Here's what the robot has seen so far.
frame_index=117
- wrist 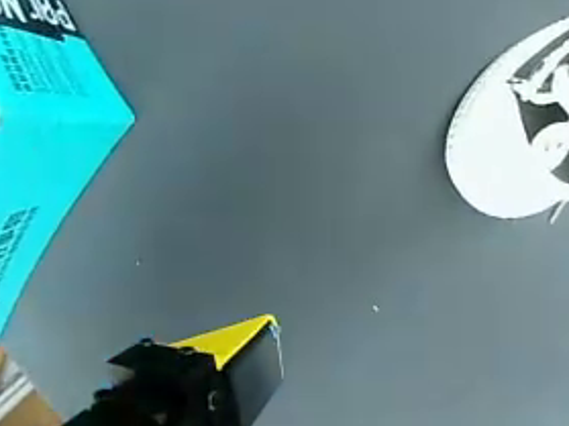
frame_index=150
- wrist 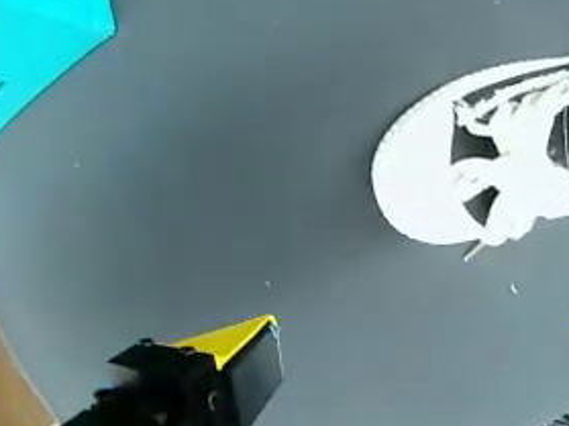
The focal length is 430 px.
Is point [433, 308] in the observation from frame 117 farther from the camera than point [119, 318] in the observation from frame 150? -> No.
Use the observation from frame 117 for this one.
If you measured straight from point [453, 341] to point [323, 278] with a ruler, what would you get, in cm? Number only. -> 11.0
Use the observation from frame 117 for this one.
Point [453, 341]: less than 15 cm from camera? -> No.
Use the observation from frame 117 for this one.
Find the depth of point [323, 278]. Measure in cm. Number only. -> 30.9
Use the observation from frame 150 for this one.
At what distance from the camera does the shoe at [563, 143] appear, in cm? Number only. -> 17.3
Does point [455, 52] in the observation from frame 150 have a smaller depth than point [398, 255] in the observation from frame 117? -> Yes.
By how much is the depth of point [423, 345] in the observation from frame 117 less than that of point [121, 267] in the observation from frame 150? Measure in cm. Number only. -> 4.7
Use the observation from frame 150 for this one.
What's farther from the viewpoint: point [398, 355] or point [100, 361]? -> point [100, 361]
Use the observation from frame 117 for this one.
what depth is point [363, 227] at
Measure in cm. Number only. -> 29.5
